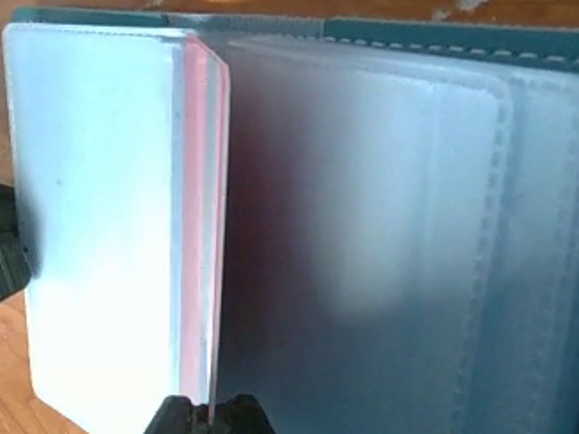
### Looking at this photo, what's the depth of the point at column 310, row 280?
about 105mm

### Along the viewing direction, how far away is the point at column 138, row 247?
about 134mm

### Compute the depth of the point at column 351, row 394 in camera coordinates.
about 104mm

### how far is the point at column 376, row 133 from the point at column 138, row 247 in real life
about 61mm

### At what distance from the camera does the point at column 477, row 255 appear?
about 86mm

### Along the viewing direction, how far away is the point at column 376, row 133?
about 92mm

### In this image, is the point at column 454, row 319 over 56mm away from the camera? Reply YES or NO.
YES

